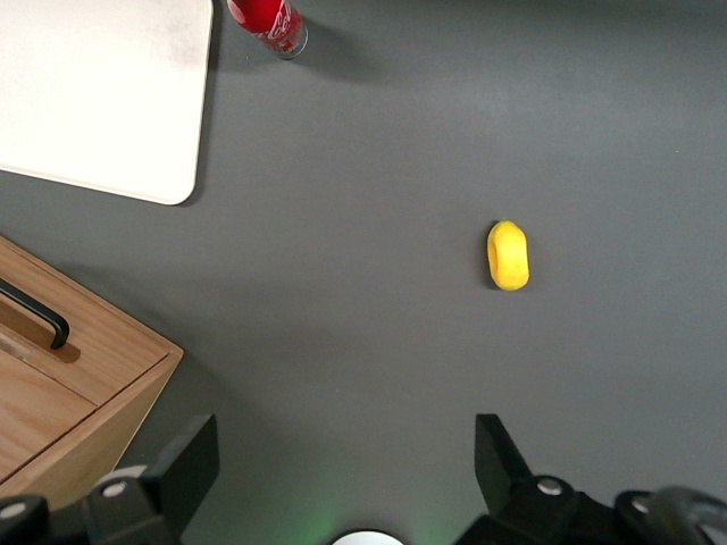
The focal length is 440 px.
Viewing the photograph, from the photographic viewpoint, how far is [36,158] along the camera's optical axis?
550mm

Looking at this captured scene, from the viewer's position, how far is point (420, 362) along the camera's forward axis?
1.940 feet

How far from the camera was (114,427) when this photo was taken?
480mm

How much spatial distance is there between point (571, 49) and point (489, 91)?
102mm

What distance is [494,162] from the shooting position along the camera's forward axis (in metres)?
0.529

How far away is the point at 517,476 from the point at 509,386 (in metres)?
0.525

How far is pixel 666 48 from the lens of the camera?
0.493m

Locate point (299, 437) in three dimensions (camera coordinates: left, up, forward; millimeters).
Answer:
(99, -236, 625)

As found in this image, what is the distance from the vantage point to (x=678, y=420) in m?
0.595

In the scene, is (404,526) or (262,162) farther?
(404,526)

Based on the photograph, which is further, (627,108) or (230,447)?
(230,447)

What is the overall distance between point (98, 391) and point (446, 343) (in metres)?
0.410

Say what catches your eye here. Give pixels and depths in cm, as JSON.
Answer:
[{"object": "coke bottle", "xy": [268, 23], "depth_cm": 40.2}, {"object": "wooden two-drawer cabinet", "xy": [68, 375], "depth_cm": 45.1}, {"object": "tray", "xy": [98, 91], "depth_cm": 52.8}]

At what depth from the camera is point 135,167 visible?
546 mm

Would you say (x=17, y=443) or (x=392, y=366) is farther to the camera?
(x=392, y=366)

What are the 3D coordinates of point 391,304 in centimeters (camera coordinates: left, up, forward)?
(-3.0, -4.2, 57.4)

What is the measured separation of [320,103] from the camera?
1.711ft

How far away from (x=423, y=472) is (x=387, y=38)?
0.578m
